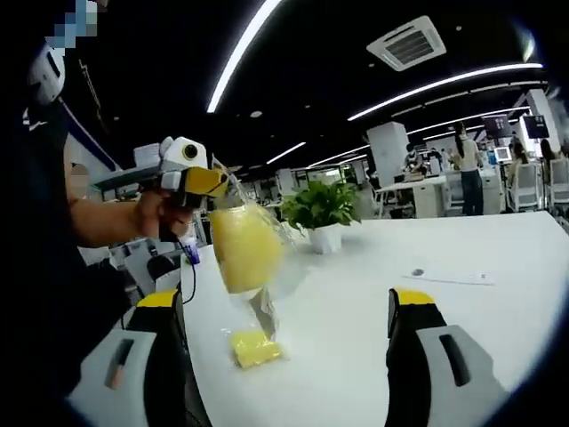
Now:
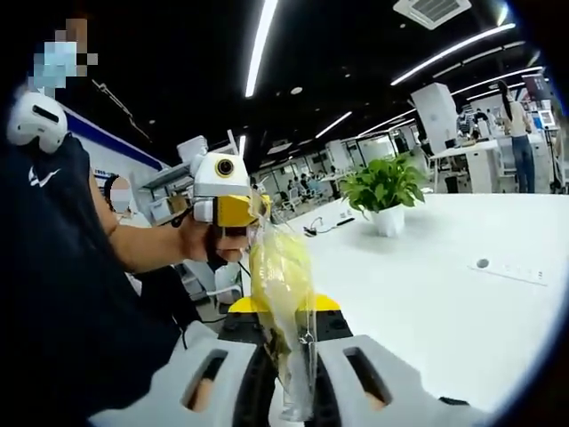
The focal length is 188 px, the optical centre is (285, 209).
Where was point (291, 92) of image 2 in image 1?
[250, 115]
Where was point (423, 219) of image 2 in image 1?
[361, 240]
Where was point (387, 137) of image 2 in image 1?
[337, 170]
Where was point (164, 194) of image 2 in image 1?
[113, 196]
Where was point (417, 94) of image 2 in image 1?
[372, 131]
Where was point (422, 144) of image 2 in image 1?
[371, 178]
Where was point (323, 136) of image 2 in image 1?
[273, 163]
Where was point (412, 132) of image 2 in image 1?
[363, 167]
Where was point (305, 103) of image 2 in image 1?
[262, 128]
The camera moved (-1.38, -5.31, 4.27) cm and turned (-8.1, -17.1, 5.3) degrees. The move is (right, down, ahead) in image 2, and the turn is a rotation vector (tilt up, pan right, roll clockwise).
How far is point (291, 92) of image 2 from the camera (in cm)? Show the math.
Match in image 1: (250, 115)
Lens distortion: too large to triangulate
Depth ≈ 304.9 cm
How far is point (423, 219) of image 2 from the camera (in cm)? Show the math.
Match in image 1: (361, 240)
Lens distortion: too large to triangulate
Depth ≈ 68.1 cm
